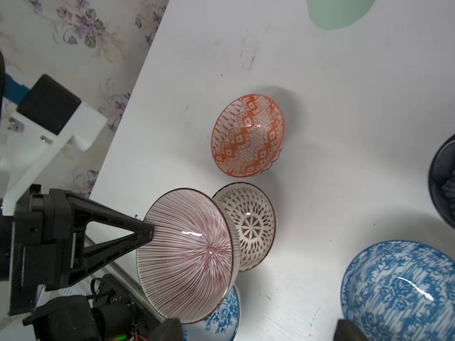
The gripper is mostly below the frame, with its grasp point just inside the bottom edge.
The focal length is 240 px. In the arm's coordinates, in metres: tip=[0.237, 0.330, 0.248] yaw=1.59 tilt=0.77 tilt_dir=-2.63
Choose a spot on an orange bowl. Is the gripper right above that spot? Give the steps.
Orange bowl: pixel (247, 135)
Where the gripper would land: (328, 275)
Error right in the image: about -0.114 m
Error up in the image: about 0.201 m
Image right, in the arm's axes = (cos(yaw), sin(yaw)) = (cos(1.59), sin(1.59)) = (-0.019, 1.000)
Image up, in the arm's axes = (-sin(yaw), cos(yaw)) = (-1.000, -0.019)
Move = error right * image right + error up * image up = -0.114 * (-0.019, 1.000) + 0.201 * (-1.000, -0.019) = (-0.199, -0.118) m
Target = tip + move = (0.237, 0.330) + (-0.199, -0.118) = (0.038, 0.212) m
Distance to move = sqrt((-0.199)^2 + (-0.118)^2) = 0.231 m
Lined up (within 0.02 m)? 0.231 >= 0.02, so no
